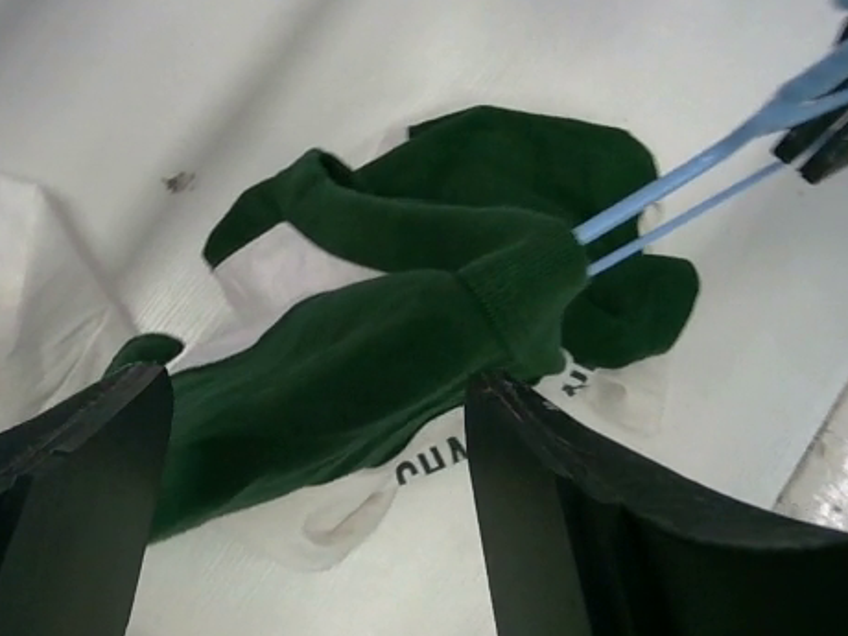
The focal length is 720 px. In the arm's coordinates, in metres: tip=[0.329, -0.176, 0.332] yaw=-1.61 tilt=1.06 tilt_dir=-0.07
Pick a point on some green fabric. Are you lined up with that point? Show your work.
Green fabric: pixel (493, 161)
Spot straight below the gripper: (313, 390)
Offset right in the image: about 0.111 m
Offset up in the image: about 0.152 m
Image right, in the arm's axes = (cos(yaw), sin(yaw)) = (cos(-1.61), sin(-1.61)) = (-0.039, -0.999)
Image up, in the arm's axes = (-sin(yaw), cos(yaw)) = (0.999, -0.039)
Move = offset right * image right + offset up * image up = 0.111 * (-0.039, -0.999) + 0.152 * (0.999, -0.039) = (0.148, -0.117) m
Goal = tip + move = (0.329, -0.176) + (0.148, -0.117) = (0.477, -0.293) m
Length of the move = sqrt(0.148^2 + (-0.117)^2) = 0.189 m
Lined up (within 0.02 m)? 0.189 >= 0.02, so no
